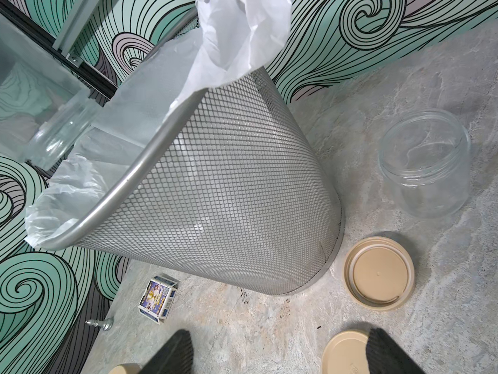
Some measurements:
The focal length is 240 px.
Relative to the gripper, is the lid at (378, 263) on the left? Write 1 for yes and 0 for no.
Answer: 0
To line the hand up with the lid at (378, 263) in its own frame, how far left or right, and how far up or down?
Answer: right: 12.9 cm, down: 10.6 cm
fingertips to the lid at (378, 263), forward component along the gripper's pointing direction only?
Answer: 17.9 cm
